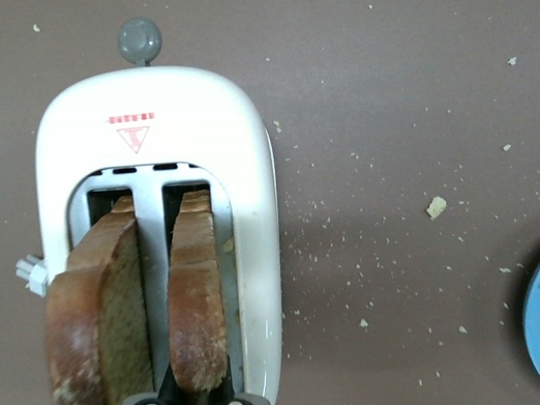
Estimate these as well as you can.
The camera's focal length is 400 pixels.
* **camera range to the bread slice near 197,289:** 13.9 centimeters
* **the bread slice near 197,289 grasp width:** 1.8 centimeters
